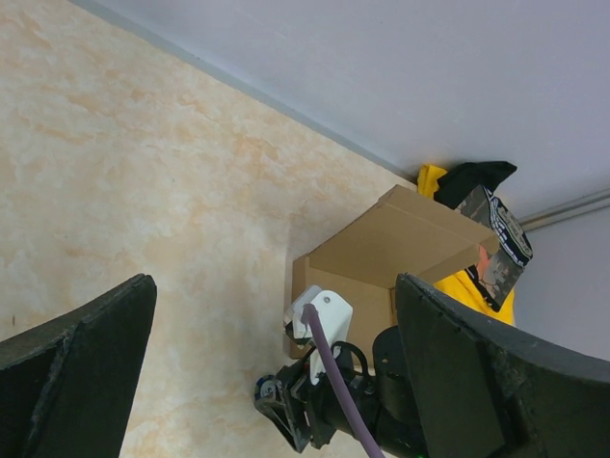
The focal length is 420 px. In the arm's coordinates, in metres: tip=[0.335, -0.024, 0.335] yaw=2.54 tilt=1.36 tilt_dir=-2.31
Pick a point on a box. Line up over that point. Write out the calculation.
Box: at (410, 236)
Going straight down, the gripper lands at: (90, 376)
Gap right in the picture ≈ 0.330 m
Gap up in the picture ≈ 0.180 m
Picture right, in the arm's axes = (cos(yaw), sin(yaw)) = (cos(2.54), sin(2.54)) = (-0.824, 0.566)
Picture up, in the arm's axes = (-sin(yaw), cos(yaw)) = (-0.566, -0.824)
Move = gap right · picture right + gap up · picture up = 0.330 · (-0.824, 0.566) + 0.180 · (-0.566, -0.824) = (-0.374, 0.038) m
Target = tip + move = (0.335, -0.024) + (-0.374, 0.038) = (-0.039, 0.014) m
Distance to move = √((-0.374)² + 0.038²) = 0.376 m
Already lined up (within 0.02 m)? 0.376 ≥ 0.02, so no
